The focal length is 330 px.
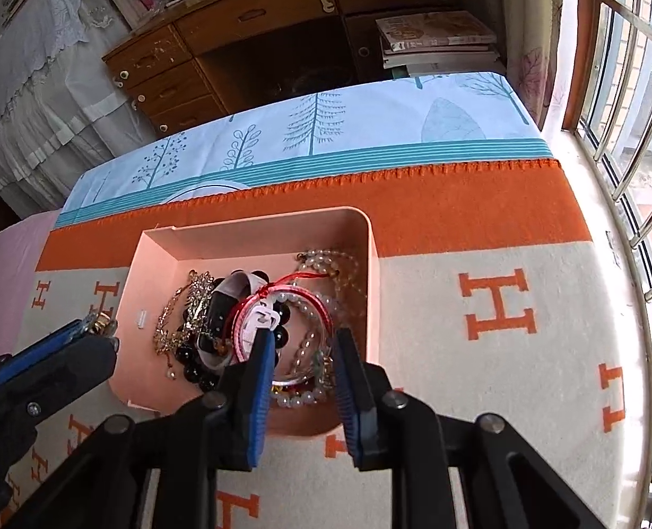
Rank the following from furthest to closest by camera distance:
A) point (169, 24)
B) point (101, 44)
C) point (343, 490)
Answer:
point (101, 44)
point (169, 24)
point (343, 490)

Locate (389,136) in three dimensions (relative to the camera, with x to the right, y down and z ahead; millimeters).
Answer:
(58, -114, 271)

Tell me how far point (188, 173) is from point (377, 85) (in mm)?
233

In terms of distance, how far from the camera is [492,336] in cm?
17.2

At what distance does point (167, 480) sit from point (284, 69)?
53.60 inches

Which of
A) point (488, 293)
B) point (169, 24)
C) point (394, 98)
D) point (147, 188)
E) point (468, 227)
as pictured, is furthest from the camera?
point (169, 24)

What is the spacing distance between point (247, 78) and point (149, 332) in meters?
1.170

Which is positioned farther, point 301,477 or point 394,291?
point 394,291

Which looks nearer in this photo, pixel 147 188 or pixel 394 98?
pixel 394 98

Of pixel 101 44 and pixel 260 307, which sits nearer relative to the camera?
pixel 260 307

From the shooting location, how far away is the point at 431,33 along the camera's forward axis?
52.7cm

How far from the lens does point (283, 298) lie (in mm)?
203

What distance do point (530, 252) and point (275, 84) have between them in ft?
4.134

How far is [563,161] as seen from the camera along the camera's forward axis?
59.1 centimetres

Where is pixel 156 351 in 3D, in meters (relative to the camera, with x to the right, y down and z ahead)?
(-0.131, 0.069, 0.221)

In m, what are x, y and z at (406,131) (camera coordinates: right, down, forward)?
(0.074, -0.119, 0.269)

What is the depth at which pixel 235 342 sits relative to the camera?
0.162 meters

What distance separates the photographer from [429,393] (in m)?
0.168

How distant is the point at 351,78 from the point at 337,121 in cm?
93.6

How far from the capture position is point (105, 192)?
37.4 centimetres

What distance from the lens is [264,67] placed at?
1.111 meters

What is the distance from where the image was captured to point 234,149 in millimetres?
324

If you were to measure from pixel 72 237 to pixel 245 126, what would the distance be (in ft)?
0.946
